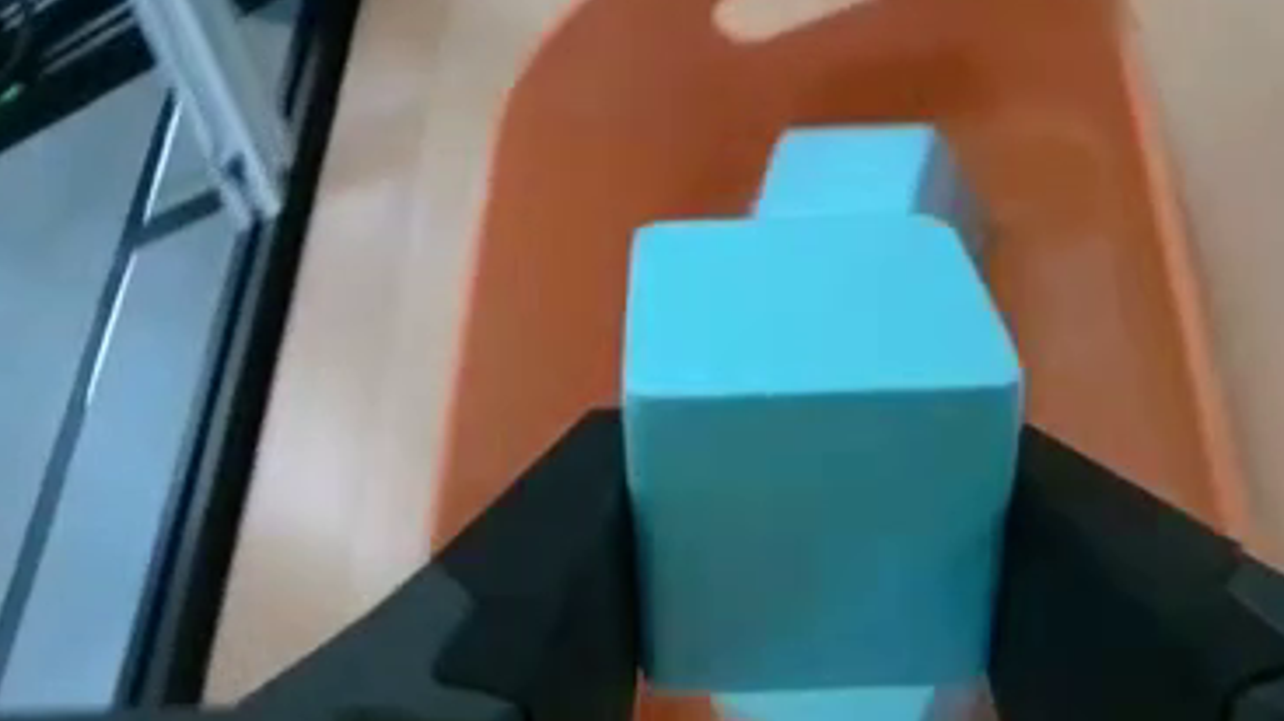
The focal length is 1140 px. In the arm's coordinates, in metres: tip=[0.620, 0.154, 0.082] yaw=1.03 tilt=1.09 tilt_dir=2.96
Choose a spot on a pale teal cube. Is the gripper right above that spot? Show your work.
Pale teal cube: pixel (823, 397)
Going straight down, the gripper lands at: (814, 454)
Gap right in the image ≈ 0.013 m
Gap up in the image ≈ -0.008 m (as if seen from straight overhead; perspective puts the point's pixel above the landing spot)
Image right, in the arm's axes = (cos(yaw), sin(yaw)) = (cos(1.03), sin(1.03)) = (0.515, 0.857)
Image up, in the arm's axes = (-sin(yaw), cos(yaw)) = (-0.857, 0.515)
Move = gap right × image right + gap up × image up = 0.013 × (0.515, 0.857) + (-0.008) × (-0.857, 0.515) = (0.014, 0.007) m
Goal = tip + move = (0.620, 0.154) + (0.014, 0.007) = (0.634, 0.161) m
Distance to move = √(0.014² + 0.007²) = 0.016 m
Lined up (within 0.02 m)? 0.016 < 0.02, so yes
